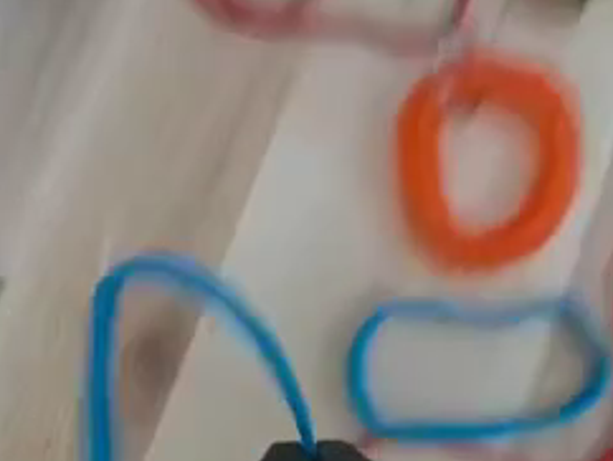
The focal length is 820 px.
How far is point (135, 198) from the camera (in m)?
0.188
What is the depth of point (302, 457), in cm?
10.1
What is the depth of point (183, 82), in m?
0.191
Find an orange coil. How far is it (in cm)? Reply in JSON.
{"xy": [480, 82], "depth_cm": 20.8}
